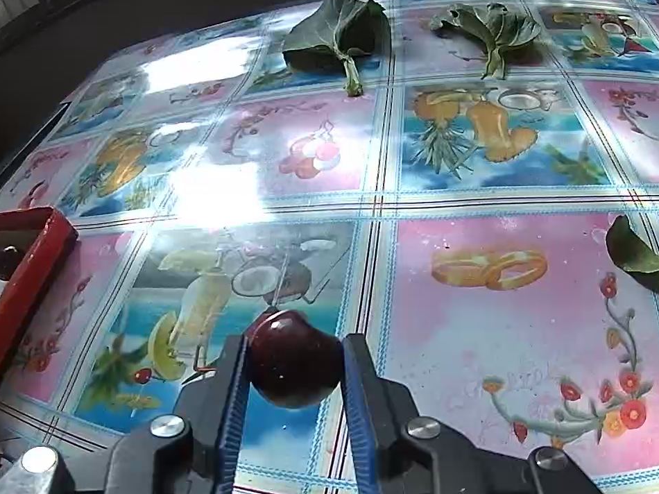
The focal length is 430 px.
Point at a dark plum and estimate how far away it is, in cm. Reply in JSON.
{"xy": [295, 368], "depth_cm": 11.0}
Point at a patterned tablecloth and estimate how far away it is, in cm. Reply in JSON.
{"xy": [505, 171], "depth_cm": 21.4}
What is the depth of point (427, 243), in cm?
19.6
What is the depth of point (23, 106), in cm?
152.0
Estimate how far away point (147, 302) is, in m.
0.222
